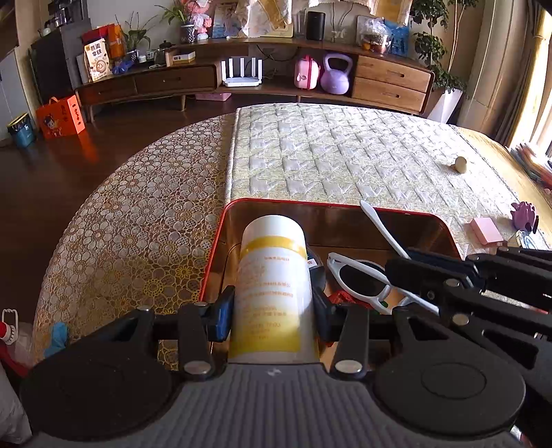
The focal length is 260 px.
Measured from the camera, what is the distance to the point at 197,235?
0.255m

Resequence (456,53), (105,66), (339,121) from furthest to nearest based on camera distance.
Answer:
(105,66)
(456,53)
(339,121)

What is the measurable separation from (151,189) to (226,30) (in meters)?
1.670

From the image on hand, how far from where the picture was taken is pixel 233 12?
48.64 inches

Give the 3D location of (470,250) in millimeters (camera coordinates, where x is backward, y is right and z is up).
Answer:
(-245, 238, -25)

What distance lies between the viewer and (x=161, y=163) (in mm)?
341

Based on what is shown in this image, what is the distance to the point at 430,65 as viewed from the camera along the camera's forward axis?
4.076 feet

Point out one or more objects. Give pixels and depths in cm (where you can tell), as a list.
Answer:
- round table (131,220): 26.6 cm
- pink block (486,230): 25.2 cm
- red-rimmed tin tray (220,241)
- quilted runner (345,158): 34.9 cm

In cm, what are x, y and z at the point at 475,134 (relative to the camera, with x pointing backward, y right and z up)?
(-49.3, 53.5, 25.1)

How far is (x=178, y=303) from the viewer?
205 mm

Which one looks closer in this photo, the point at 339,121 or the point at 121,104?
the point at 339,121

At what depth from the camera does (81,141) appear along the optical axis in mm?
1394

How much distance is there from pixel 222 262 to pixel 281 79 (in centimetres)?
171.8

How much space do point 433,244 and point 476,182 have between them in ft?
0.912

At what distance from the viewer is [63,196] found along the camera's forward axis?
1.036 meters

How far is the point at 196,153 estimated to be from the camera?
0.356 meters

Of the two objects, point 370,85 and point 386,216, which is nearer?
point 386,216

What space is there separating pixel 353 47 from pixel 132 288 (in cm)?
175.4
